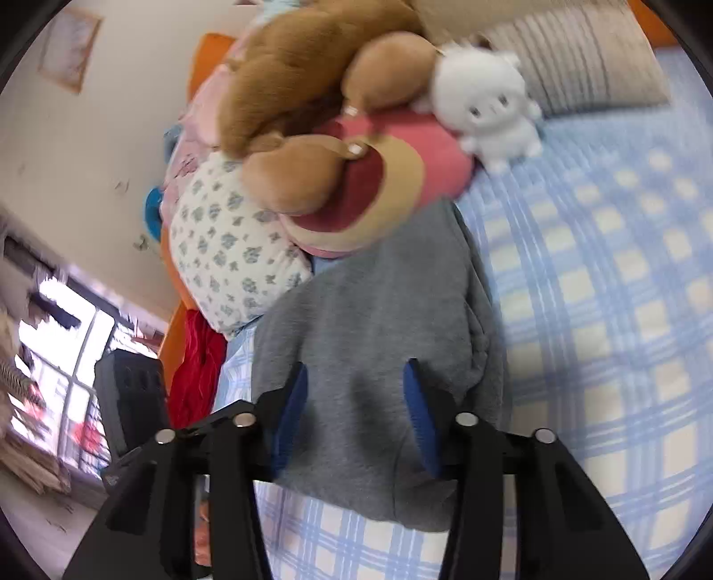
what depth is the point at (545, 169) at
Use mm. It's about 242 mm away.
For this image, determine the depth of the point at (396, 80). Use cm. Estimated at 23.7 cm.
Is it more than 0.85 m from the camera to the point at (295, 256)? No
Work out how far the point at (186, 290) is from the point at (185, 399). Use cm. About 47.3 cm.
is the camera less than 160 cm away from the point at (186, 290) Yes
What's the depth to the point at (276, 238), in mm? The camera is 500 mm from the point at (276, 238).
